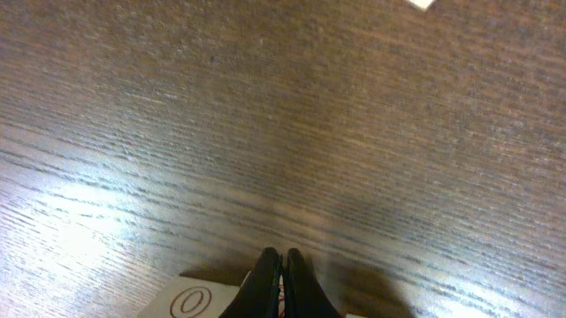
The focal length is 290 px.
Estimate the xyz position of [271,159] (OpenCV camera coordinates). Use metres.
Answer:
(-0.004, 0.001, 0.111)

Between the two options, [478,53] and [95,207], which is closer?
[478,53]

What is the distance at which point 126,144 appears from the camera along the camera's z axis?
121 millimetres

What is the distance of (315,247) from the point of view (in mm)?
114

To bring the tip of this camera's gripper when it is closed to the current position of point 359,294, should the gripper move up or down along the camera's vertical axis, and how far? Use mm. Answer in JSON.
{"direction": "down", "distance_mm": 20}

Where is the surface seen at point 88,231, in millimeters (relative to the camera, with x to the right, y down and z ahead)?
(-89, 34, 132)

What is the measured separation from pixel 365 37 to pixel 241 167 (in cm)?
6.5

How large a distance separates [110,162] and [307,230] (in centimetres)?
9.0

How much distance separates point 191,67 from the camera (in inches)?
4.36

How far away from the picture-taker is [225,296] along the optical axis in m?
0.11

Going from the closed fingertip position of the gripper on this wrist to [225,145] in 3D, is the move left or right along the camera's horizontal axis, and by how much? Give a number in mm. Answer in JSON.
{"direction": "left", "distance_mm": 21}

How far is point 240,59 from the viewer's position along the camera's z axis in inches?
4.21

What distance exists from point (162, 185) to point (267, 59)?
6.8cm

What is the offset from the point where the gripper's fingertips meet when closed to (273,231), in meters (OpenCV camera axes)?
(-0.003, -0.005, 0.021)

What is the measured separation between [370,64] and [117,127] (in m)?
0.10

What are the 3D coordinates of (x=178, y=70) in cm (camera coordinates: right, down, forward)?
(-4.0, -3.4, 11.2)

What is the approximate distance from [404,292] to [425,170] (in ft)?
0.16

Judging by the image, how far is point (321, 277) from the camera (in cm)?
11.5

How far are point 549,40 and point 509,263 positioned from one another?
0.249 ft

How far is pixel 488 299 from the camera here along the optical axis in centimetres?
10.5

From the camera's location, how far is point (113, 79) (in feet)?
0.39

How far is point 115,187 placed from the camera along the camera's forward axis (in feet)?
0.41

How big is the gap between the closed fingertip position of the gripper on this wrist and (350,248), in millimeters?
32

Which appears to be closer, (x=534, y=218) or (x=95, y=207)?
(x=534, y=218)
